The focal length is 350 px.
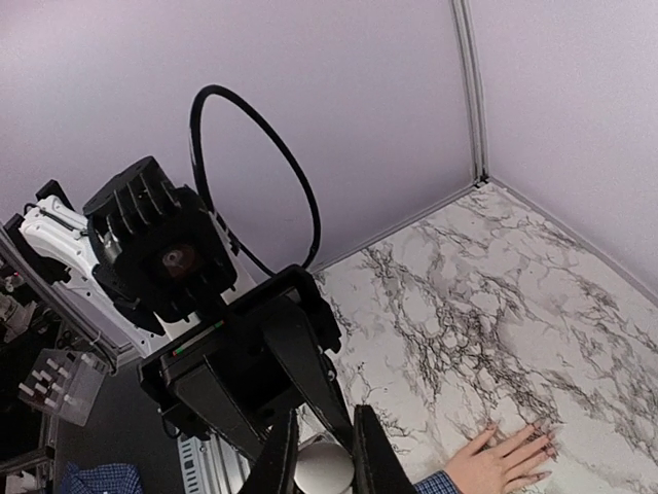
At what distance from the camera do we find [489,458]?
350mm

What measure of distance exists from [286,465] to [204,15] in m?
0.604

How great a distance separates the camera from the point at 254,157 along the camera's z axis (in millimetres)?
634

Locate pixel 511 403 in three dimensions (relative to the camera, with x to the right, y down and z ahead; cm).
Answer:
(27.2, 22.6, 41.7)

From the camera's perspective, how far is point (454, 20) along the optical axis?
2.009ft

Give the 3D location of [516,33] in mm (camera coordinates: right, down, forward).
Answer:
(370, -395, 514)

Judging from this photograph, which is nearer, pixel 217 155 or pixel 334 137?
pixel 217 155

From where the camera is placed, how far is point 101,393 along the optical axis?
0.663m

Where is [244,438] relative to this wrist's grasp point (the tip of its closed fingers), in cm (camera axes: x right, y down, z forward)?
(-2.9, 2.1, 2.3)

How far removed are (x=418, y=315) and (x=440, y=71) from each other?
50.6 centimetres

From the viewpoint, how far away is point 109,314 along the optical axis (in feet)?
1.424

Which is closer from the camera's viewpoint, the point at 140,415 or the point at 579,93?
the point at 579,93

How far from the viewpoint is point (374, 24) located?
22.48 inches

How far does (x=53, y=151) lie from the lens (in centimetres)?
48.4

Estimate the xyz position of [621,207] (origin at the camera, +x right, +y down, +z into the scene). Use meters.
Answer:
(0.532, -0.065, 0.465)

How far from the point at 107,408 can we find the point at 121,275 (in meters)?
0.752

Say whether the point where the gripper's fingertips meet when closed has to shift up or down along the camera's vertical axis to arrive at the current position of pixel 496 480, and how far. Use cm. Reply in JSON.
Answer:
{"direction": "down", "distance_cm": 23.5}

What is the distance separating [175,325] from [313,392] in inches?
2.93

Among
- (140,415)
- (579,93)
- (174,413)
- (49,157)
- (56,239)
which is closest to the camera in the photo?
(174,413)

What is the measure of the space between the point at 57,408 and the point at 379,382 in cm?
71.1

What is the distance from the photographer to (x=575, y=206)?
579 millimetres

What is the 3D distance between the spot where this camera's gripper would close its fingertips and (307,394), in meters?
0.038

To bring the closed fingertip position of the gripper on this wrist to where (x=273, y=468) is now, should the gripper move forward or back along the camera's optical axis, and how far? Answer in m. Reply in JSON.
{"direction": "back", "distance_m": 0.031}

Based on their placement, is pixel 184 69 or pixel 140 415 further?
pixel 140 415

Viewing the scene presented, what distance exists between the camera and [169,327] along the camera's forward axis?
0.157 metres

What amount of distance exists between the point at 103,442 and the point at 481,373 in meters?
0.732

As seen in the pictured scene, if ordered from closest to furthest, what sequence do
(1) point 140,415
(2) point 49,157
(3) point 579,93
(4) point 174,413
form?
(4) point 174,413 < (3) point 579,93 < (2) point 49,157 < (1) point 140,415
